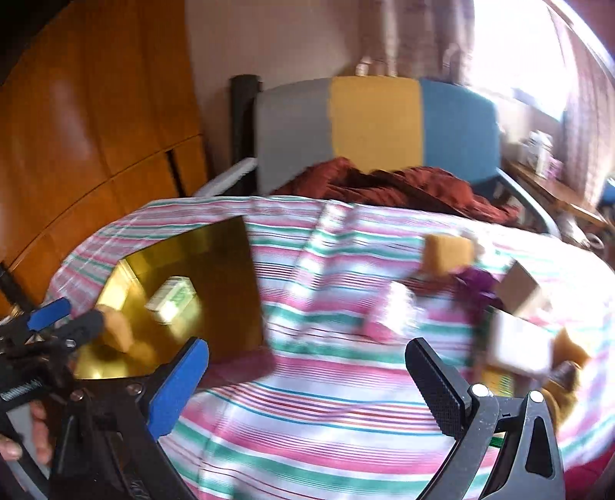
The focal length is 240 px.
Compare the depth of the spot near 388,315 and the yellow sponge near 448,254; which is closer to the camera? spot near 388,315
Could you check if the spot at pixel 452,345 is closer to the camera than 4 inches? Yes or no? No.
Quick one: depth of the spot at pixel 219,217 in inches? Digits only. 20.9
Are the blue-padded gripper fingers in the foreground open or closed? The gripper is open, with a wide gap between its fingers.
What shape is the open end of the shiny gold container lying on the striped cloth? Its open end is roughly rectangular.
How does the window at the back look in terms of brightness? The window is very bright and washed out to white.
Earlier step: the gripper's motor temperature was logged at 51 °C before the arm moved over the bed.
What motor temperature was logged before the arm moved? The logged motor temperature was 51 °C.
